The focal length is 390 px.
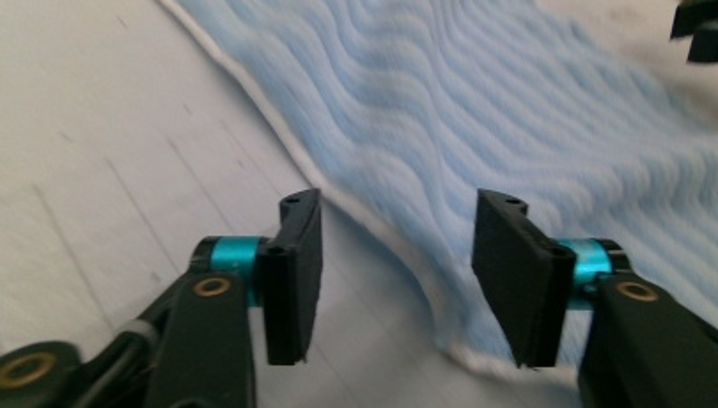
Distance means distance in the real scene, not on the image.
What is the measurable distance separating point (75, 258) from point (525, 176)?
0.17 metres

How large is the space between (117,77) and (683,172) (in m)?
0.28

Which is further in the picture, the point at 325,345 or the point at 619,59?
the point at 619,59

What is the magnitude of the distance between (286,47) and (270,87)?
3.2 cm

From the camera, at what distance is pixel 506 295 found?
0.09m

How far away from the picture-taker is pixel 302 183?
139mm

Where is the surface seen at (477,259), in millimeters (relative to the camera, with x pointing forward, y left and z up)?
(103, -32, -15)

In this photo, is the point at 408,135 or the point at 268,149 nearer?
the point at 268,149

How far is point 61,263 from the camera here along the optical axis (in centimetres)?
10.3

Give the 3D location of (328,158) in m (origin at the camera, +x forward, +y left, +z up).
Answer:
(0.149, 0.012, 0.017)

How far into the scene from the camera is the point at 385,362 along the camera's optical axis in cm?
11.1

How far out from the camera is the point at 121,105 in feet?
0.45

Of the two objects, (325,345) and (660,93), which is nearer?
(325,345)

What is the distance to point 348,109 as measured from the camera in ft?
0.55

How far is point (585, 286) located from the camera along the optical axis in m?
0.07

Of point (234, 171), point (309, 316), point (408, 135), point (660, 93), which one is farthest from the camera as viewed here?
point (660, 93)

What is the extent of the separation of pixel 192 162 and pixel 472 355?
0.11 m

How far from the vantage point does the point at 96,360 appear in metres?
0.06

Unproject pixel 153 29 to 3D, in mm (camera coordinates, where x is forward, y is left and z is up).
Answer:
(165, 89, 75)

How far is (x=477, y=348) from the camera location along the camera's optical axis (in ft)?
0.40

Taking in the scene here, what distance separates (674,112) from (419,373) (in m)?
0.26

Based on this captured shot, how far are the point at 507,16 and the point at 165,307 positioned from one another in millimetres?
283

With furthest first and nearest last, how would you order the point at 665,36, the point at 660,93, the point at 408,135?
the point at 665,36 > the point at 660,93 > the point at 408,135
